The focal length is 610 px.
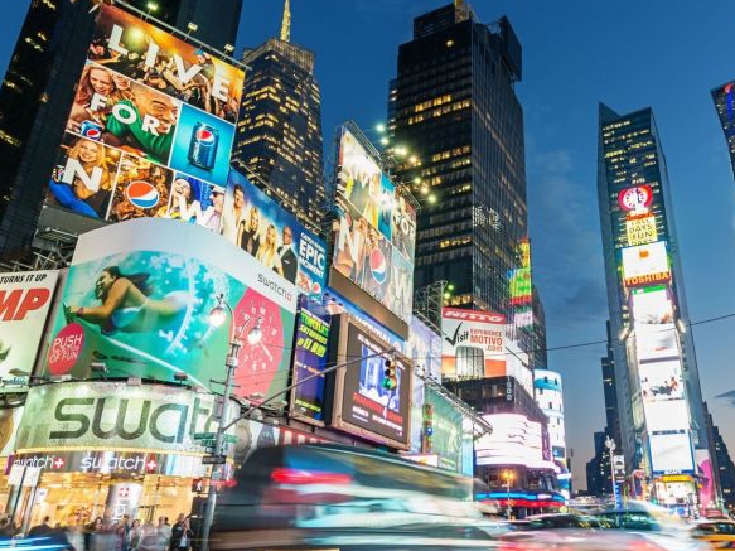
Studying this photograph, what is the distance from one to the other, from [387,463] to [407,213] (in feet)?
157

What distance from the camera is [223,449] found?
77.5ft

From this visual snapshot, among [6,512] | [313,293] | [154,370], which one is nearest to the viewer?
[6,512]

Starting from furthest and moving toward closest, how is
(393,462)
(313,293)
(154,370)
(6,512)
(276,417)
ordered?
(313,293) → (276,417) → (154,370) → (6,512) → (393,462)

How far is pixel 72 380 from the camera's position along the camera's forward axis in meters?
28.8

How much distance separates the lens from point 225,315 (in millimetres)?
30988

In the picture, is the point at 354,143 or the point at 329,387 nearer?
the point at 329,387

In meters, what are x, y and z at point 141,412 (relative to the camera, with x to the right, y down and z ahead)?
(-9.86, 6.08, 28.15)

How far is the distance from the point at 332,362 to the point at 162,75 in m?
20.7

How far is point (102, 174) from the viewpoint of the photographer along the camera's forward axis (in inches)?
1369

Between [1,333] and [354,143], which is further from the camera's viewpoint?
[354,143]

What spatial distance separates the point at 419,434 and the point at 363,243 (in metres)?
16.3

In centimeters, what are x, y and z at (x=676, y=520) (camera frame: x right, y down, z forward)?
(771, 609, 1467)

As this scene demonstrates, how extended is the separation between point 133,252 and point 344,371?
47.7 feet

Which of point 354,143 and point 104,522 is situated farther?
point 354,143

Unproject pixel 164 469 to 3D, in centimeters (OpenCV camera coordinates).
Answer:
(-879, 853, 2783)

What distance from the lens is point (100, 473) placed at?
27.3 metres

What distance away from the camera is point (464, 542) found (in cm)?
1088

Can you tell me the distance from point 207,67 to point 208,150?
6503mm

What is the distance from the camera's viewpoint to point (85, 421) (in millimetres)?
27874

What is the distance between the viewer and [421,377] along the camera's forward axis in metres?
52.6

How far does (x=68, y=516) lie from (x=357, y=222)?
28.0 meters

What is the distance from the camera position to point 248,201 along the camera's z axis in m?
39.4
